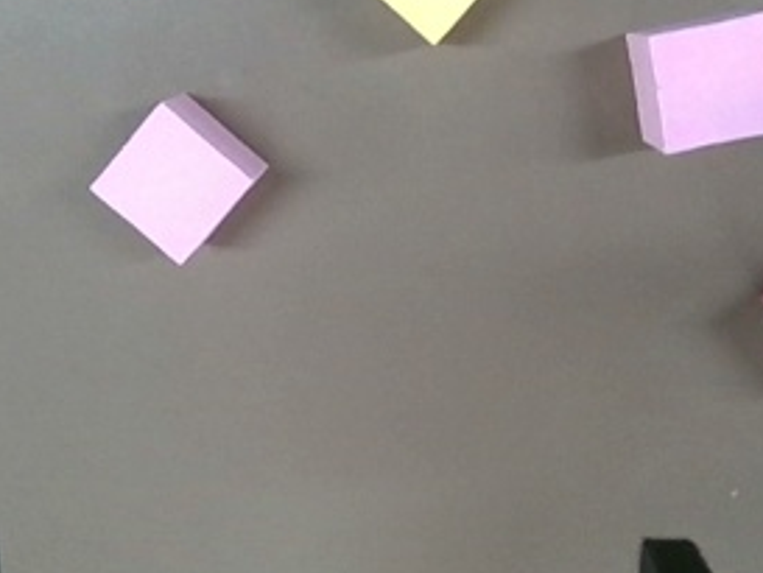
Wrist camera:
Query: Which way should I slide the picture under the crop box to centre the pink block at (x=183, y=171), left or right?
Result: right
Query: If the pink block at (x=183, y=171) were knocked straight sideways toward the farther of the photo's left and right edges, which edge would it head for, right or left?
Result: right
